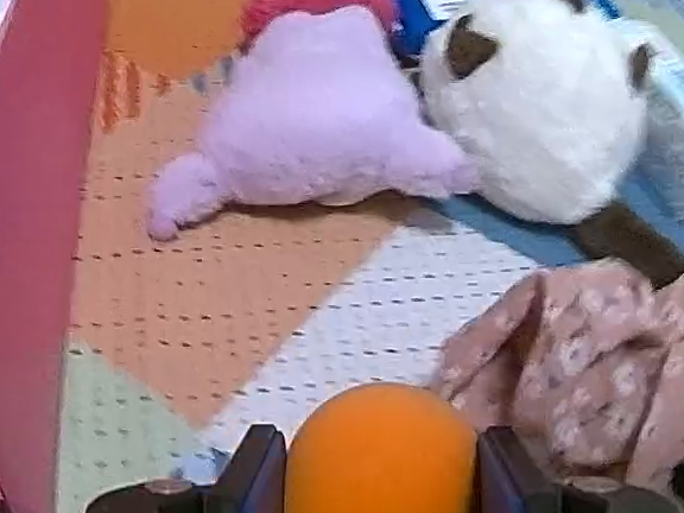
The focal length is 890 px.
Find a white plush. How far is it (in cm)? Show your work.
Location: (551, 115)
Edges: (474, 6), (614, 195)
Size in the image = √((614 − 474)² + (195 − 6)²) = 235 px
Physical size ≈ 8.0 cm
Distance from the camera = focal length × physical size / size in the image = 890 × 8.0 / 235 = 30.3 cm
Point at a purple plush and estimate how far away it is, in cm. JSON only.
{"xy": [320, 115], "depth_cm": 28.9}
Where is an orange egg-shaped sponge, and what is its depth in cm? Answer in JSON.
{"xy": [379, 474], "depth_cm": 14.3}
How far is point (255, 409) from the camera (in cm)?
24.4
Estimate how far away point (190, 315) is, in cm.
26.7
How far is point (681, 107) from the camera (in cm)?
31.4
